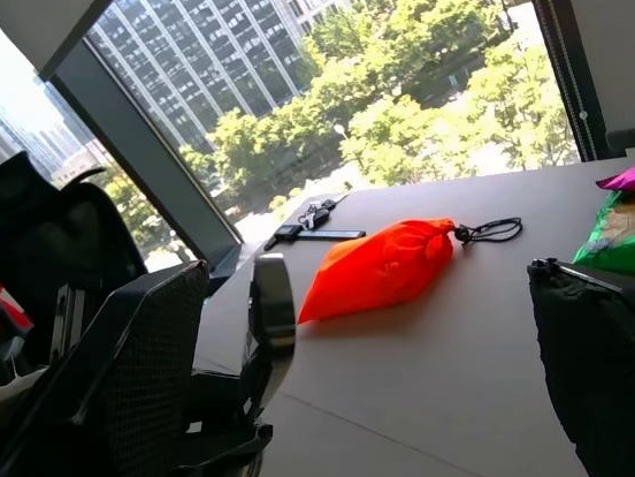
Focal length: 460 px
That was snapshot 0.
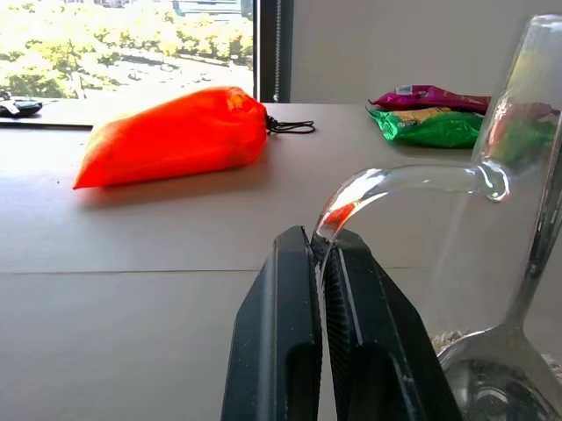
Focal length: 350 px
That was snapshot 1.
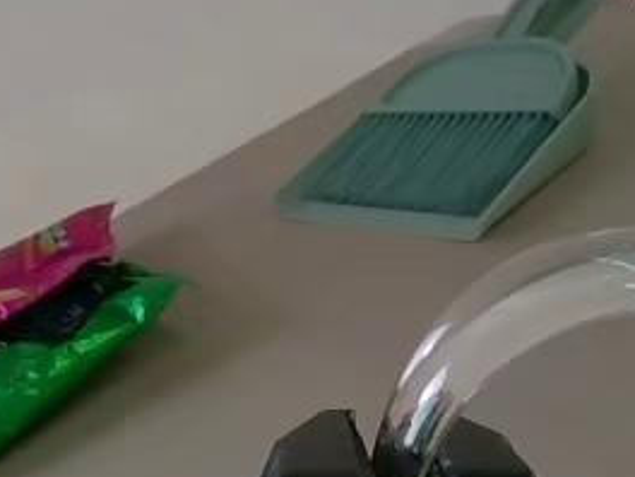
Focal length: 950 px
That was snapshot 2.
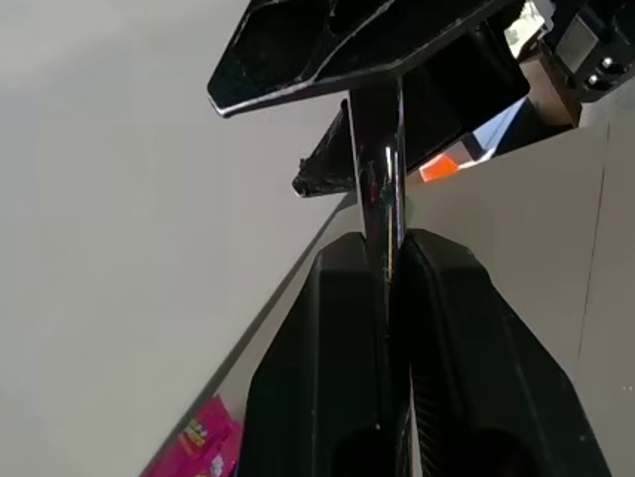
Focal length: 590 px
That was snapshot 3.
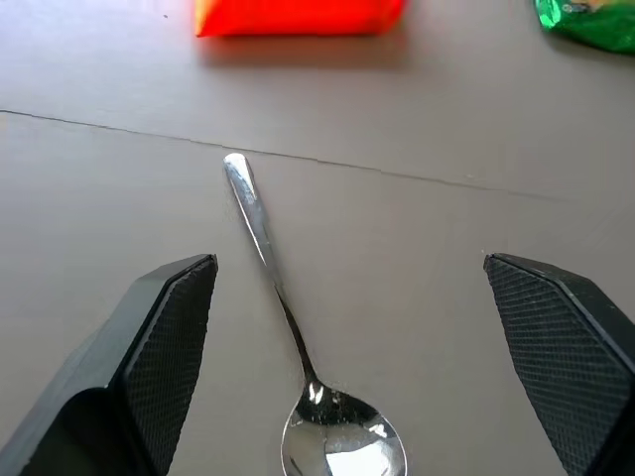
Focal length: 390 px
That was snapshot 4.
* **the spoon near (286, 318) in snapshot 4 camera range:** 17 cm
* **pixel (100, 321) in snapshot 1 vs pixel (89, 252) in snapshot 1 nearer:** pixel (100, 321) in snapshot 1
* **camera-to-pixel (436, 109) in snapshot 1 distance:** 42 cm
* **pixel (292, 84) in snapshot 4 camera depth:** 25 cm
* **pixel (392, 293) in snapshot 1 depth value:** 7 cm
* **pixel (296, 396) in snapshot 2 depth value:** 32 cm
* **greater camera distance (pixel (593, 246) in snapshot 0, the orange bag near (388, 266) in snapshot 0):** the orange bag near (388, 266) in snapshot 0
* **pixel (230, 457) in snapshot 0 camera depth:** 16 cm
